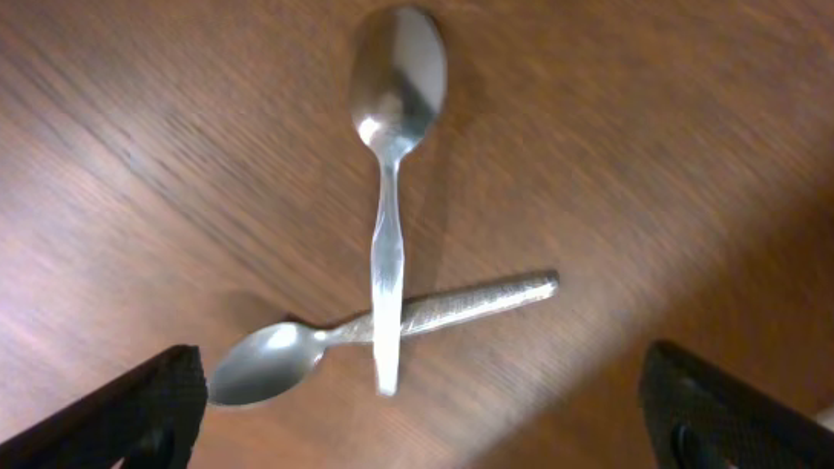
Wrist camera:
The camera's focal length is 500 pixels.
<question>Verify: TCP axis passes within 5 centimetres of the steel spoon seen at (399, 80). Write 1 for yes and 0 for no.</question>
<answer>1</answer>
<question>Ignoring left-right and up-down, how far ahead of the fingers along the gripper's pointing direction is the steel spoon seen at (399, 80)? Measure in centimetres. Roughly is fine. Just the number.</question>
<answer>8</answer>
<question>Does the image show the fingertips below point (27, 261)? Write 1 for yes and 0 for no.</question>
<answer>1</answer>
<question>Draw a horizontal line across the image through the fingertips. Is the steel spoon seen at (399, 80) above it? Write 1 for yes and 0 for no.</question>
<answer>1</answer>
